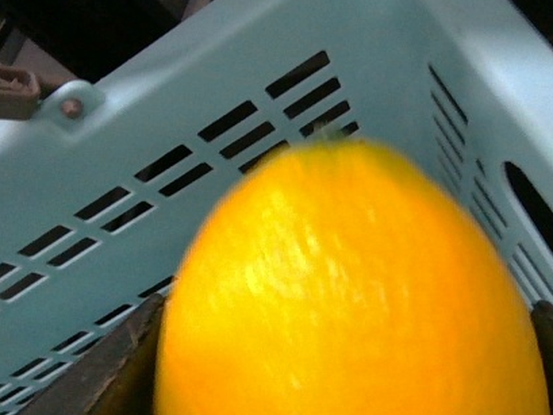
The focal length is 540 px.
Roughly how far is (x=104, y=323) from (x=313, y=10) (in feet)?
0.620

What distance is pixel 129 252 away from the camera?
243 mm

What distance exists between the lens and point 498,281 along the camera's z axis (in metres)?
0.081

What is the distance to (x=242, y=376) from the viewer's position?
0.233ft

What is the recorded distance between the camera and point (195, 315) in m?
0.079

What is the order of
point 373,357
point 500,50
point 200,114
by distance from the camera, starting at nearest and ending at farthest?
point 373,357, point 500,50, point 200,114

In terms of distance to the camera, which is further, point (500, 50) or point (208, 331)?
point (500, 50)

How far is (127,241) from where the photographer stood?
238mm

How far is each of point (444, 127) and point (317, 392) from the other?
15.0 cm

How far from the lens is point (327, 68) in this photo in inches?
7.76

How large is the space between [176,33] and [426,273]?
0.149 metres

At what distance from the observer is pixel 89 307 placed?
26.5 centimetres

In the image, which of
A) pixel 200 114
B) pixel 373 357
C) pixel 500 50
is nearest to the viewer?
pixel 373 357

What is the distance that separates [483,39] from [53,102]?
13.5 cm

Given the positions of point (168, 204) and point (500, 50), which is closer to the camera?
point (500, 50)

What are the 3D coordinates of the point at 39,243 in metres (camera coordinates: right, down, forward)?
(-0.102, 0.016, 0.237)

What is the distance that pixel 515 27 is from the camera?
0.448 ft

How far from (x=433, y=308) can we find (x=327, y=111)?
6.14 inches

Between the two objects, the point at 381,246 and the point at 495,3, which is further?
the point at 495,3

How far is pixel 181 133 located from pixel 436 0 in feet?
0.324

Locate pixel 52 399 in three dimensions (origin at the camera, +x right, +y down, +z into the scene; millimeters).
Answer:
(-29, 25, 72)

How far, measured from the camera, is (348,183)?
78 millimetres

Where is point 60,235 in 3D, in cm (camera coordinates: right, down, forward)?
(-9.3, 1.2, 23.6)
